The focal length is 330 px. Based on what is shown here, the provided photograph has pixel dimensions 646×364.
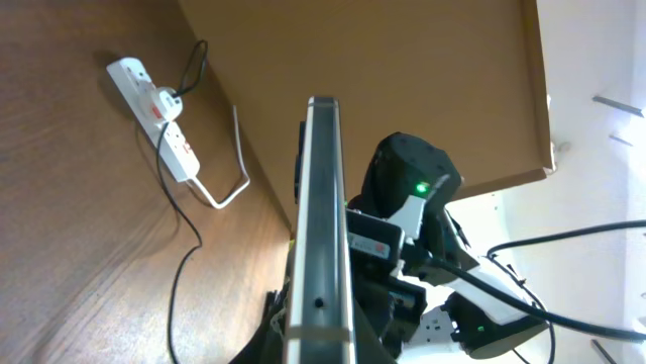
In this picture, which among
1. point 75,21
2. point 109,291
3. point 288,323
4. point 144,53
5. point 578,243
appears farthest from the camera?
point 578,243

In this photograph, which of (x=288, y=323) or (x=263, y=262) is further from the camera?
(x=263, y=262)

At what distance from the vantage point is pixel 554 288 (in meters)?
3.38

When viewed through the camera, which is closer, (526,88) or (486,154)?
(526,88)

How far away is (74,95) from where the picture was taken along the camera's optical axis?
0.41 m

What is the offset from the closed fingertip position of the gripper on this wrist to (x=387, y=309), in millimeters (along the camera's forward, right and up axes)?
(132, 45, -54)

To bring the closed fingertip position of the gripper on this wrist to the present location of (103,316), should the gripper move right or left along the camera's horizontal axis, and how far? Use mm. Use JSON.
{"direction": "left", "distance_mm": 237}

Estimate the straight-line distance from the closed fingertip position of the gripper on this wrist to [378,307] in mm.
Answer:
148

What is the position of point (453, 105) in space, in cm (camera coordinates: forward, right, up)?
(87.0, 34.6, 20.5)

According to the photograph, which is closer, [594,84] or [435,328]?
[435,328]

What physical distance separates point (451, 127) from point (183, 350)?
803 mm

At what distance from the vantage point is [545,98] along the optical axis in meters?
0.82

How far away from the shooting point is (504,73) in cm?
82.6

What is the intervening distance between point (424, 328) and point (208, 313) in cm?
34.5

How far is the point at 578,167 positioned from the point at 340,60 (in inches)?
115.09

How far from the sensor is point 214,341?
1.697ft

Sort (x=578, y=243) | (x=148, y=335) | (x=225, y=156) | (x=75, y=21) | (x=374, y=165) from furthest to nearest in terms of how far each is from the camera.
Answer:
(x=578, y=243), (x=225, y=156), (x=75, y=21), (x=148, y=335), (x=374, y=165)

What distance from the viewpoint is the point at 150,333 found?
40.2 centimetres

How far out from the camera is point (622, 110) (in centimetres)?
253.2

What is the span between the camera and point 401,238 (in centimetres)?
19.8

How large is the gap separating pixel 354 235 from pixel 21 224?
31.9 cm

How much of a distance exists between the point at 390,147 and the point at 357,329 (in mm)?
227

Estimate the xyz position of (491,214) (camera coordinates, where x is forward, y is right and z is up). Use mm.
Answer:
(3092, 1588, -304)

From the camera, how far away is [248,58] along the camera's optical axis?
0.87m

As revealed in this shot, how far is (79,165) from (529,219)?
3.54 metres

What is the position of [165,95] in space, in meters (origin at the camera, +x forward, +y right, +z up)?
(0.502, -0.244, 0.134)

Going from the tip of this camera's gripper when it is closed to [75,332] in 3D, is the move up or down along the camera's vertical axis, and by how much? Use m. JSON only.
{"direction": "down", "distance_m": 0.112}
